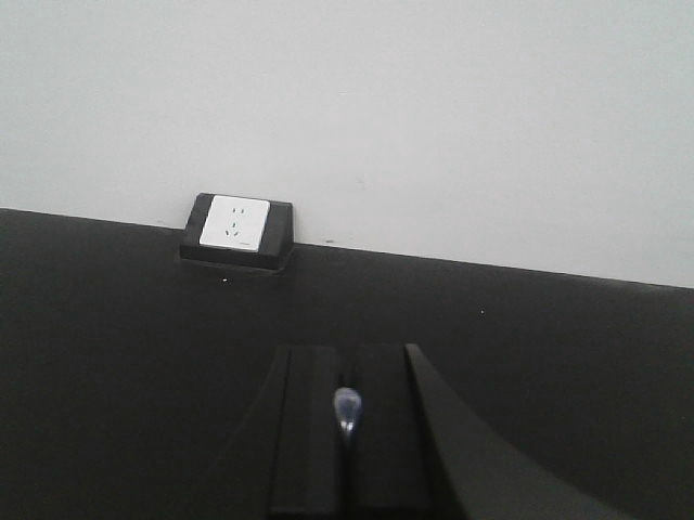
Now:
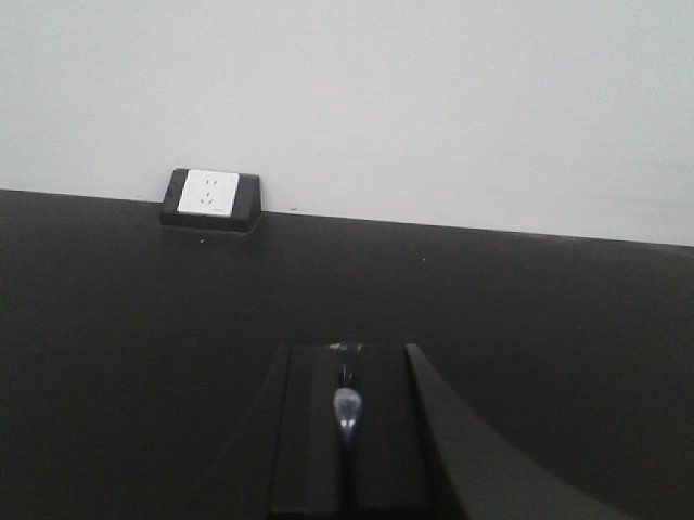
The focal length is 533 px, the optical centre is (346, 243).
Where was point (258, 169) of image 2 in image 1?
[291, 196]
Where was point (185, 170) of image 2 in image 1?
[210, 196]
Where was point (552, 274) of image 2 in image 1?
[635, 335]
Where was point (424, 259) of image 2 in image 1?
[480, 310]
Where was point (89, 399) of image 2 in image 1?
[78, 500]
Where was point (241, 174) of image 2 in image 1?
[271, 202]
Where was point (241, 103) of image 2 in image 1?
[273, 123]
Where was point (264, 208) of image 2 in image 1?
[296, 239]
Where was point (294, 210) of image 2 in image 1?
[330, 242]
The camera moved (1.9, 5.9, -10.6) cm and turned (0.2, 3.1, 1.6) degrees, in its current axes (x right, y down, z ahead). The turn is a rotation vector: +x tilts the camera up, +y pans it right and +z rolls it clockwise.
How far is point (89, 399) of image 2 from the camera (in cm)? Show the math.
Same point in image 1: (78, 500)
Lens distortion: small
Corrected for the turn = (78, 500) rotated by (-0.2, -3.1, -1.6) degrees = (48, 518)
Disparity in y = 518 - 399 = 119 px
Pixels from centre = 518 - 243 = 275 px
Depth = (focal length * move down - pixels from centre * move ahead) / disparity = (533 * 5.9 - 275 * (-10.6)) / 119 = (3144.7 - (-2915)) / 119 = 6059.7 / 119 = 50.9 cm
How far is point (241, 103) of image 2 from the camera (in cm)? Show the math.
Same point in image 1: (273, 123)
Lens distortion: small
Corrected for the turn = (273, 123) rotated by (-0.2, -3.1, -1.6) degrees = (240, 126)
Disparity in y = 126 - 103 = 23 px
Pixels from centre = 126 - 243 = -117 px
Depth = (focal length * move down - pixels from centre * move ahead) / disparity = (533 * 5.9 - (-117) * (-10.6)) / 23 = (3144.7 - 1240.2) / 23 = 1904.5 / 23 = 82.8 cm
